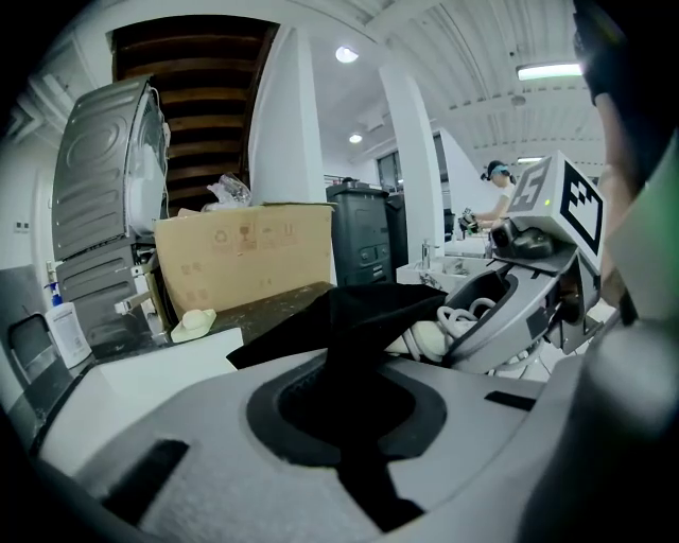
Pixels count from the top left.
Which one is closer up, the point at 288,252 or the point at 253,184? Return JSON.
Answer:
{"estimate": "point at 288,252"}
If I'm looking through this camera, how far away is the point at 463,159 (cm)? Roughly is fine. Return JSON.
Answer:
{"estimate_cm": 331}
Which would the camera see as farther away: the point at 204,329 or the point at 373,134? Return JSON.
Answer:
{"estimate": "point at 373,134"}
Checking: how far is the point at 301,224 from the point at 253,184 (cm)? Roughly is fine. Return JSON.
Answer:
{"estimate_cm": 206}
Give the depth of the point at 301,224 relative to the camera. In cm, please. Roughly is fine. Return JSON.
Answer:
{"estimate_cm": 48}
